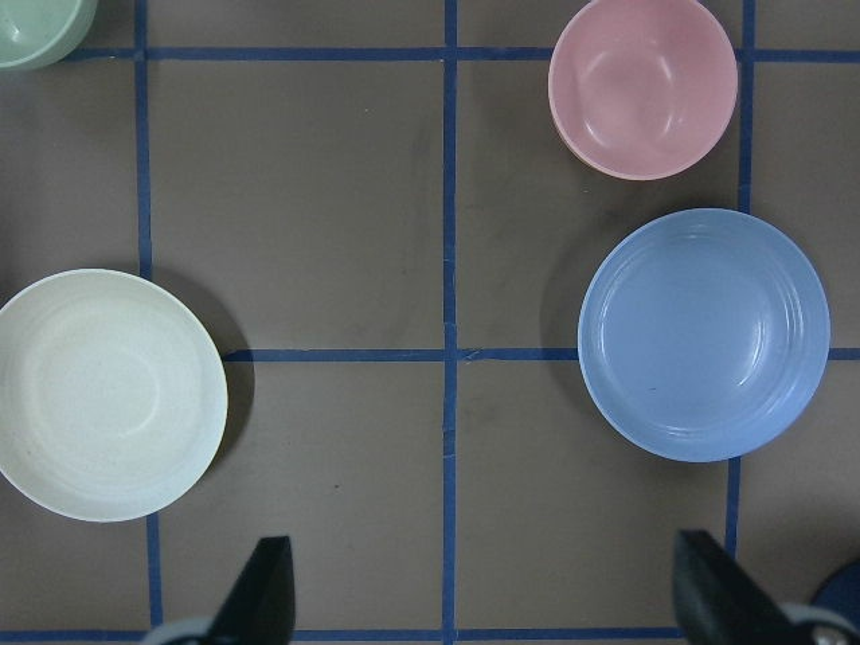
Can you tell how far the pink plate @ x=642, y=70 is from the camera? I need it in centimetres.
About 49 centimetres.
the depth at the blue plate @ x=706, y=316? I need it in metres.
0.51 metres or so.
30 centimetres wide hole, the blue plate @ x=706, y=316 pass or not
yes
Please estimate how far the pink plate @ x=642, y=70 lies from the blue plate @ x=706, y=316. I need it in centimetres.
Best guess: 20 centimetres.
